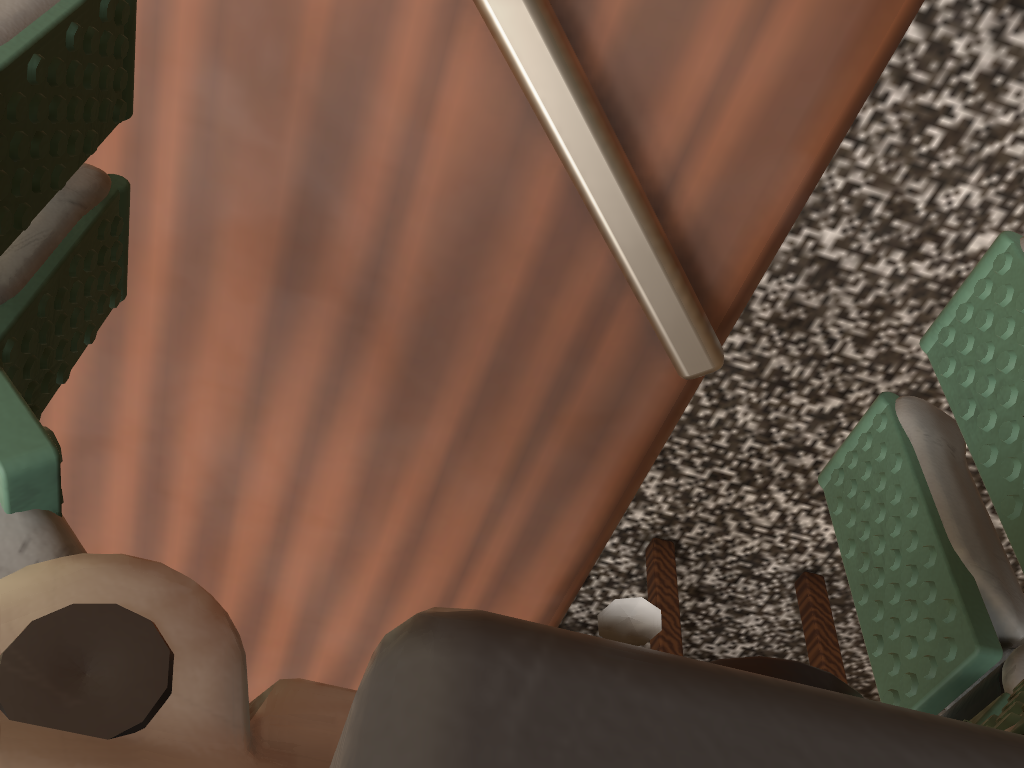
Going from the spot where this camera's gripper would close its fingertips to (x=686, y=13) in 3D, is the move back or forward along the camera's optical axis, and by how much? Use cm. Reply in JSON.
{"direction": "forward", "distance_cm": 3.2}

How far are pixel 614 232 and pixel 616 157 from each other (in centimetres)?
1.6

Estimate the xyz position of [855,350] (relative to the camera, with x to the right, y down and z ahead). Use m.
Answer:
(0.417, -0.041, 1.170)

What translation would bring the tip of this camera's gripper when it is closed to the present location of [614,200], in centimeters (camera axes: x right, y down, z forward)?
(1.6, -1.8, 4.8)

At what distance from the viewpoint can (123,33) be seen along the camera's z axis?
0.373 feet

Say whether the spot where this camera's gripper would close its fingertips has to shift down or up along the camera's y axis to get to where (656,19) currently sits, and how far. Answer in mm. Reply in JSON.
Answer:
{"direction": "up", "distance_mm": 47}

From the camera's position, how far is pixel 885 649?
0.425ft

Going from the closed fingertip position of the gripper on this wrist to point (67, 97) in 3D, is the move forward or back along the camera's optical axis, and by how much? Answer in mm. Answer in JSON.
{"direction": "back", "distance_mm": 32}

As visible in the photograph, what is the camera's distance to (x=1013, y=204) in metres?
1.027

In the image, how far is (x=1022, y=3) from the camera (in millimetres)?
891

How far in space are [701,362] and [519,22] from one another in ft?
0.271

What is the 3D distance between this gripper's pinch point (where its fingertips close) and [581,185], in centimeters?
5.2

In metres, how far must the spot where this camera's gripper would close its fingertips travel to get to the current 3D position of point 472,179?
0.062

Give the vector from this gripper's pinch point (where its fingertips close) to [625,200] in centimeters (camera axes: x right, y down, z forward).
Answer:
(1.8, -1.8, 4.8)

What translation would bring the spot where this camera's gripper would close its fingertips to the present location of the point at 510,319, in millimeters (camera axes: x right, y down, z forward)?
(-4, 3, 79)

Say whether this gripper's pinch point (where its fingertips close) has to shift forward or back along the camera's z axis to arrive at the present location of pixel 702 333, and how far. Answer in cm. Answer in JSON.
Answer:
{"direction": "forward", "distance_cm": 6.8}

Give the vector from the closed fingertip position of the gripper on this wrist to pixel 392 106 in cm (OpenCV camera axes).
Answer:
(-2.6, -3.5, 4.7)

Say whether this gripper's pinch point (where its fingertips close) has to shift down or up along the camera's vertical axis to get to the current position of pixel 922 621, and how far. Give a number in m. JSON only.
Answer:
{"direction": "down", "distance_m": 0.047}

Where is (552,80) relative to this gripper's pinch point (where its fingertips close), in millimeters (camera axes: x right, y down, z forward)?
(3, -36, 33)
